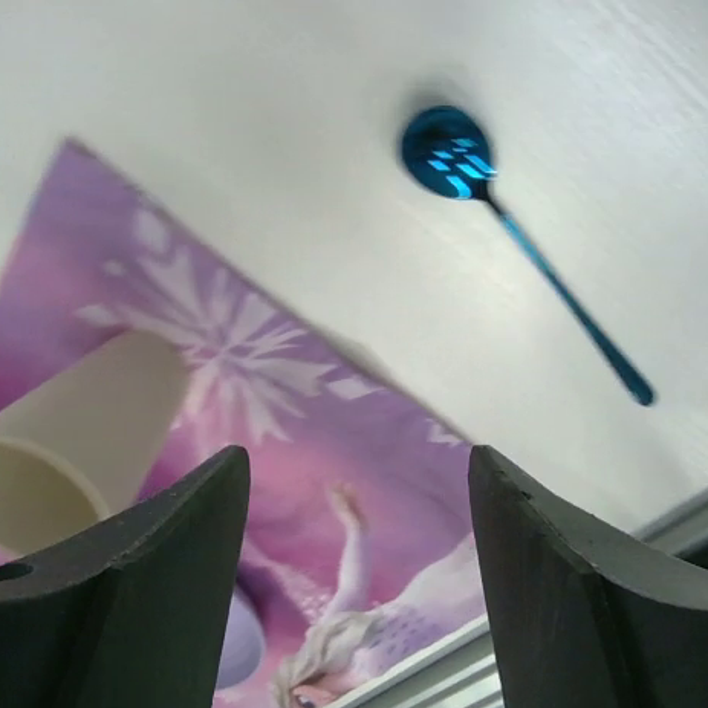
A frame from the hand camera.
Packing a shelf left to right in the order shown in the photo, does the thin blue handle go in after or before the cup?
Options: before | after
after
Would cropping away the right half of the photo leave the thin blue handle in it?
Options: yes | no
no
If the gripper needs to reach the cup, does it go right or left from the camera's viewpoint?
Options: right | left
left
